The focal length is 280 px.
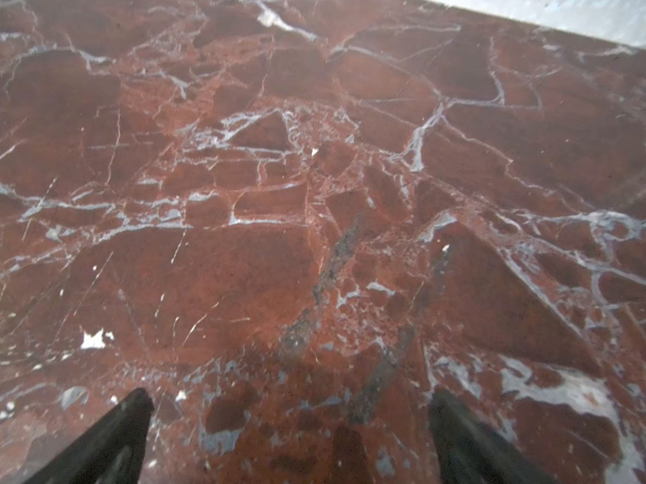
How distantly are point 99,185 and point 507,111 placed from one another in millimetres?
307

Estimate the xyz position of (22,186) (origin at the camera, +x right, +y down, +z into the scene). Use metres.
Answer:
(-0.191, -0.033, 0.154)

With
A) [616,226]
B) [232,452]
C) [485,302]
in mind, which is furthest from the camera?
[616,226]

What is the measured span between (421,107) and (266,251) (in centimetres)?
17.0

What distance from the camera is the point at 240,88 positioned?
219 millimetres

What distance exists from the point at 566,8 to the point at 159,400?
18.94 inches

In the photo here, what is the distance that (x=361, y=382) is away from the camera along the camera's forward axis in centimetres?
13.6

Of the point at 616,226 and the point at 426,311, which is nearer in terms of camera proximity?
the point at 426,311

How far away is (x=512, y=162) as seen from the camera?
0.718ft

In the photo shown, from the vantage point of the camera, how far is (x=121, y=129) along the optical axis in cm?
18.4

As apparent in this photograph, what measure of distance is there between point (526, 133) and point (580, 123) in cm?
5.0

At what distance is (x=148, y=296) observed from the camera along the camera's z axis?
13.7 centimetres

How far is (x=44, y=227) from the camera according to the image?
14.5 cm

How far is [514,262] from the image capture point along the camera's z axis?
7.09 inches

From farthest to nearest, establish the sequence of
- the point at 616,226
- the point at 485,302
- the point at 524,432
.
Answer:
the point at 616,226 > the point at 485,302 > the point at 524,432

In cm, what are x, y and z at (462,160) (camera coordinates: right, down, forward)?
(9.7, -5.4, 21.3)

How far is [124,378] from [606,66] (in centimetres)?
43.9

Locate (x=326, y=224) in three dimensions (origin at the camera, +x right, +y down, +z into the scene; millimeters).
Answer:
(1, -10, 173)

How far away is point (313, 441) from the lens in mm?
122

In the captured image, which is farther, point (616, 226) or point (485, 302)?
point (616, 226)

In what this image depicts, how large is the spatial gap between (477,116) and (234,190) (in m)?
0.196

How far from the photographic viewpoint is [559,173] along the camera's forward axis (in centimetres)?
21.9

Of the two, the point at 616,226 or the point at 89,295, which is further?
the point at 616,226
